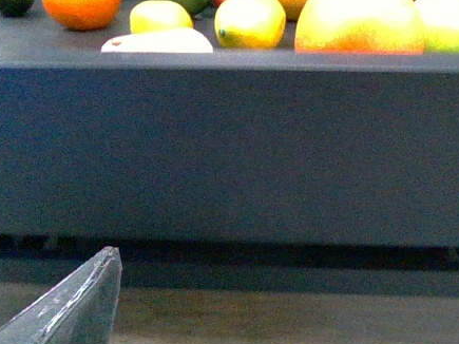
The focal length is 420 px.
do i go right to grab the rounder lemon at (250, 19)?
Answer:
no
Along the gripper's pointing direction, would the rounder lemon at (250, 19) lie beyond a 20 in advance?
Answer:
no
